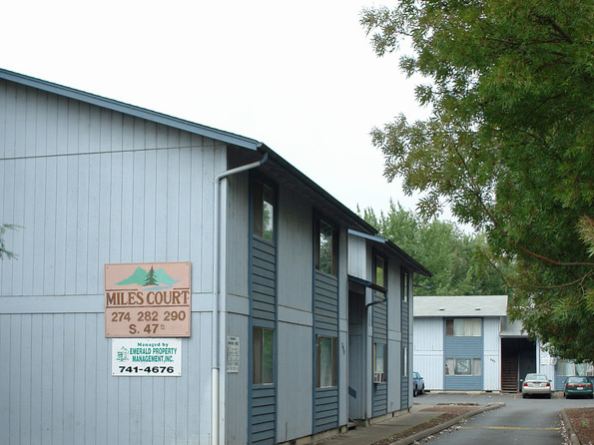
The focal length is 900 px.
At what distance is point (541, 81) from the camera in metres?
9.55

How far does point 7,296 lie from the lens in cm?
1490

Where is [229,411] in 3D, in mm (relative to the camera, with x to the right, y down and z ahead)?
(-1077, 3002, 14124)

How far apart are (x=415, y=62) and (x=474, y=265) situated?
279 cm

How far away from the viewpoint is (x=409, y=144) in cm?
1344

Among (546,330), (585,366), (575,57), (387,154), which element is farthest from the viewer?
(585,366)

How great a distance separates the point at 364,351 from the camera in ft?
84.9

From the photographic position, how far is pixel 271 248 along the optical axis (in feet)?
54.6

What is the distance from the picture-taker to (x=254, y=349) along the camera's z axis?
15.7m

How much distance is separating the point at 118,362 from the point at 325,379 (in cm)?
768

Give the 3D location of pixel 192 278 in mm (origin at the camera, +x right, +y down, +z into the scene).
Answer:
(-1668, 898, 14191)

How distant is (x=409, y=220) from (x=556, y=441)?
55.8 metres

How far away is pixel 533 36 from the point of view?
9.48m

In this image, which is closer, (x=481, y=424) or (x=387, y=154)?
(x=387, y=154)

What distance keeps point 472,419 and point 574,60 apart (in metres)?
23.9

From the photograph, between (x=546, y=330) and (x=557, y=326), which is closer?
(x=557, y=326)

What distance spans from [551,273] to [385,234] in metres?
63.5

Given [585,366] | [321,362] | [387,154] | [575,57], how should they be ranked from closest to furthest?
[575,57] < [387,154] < [321,362] < [585,366]

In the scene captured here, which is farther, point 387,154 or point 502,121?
point 387,154

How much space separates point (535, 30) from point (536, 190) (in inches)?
73.1

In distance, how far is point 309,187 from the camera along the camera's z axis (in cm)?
1737

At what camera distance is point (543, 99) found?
9938mm

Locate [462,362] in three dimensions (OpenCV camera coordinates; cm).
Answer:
(1063, 907, 5878)
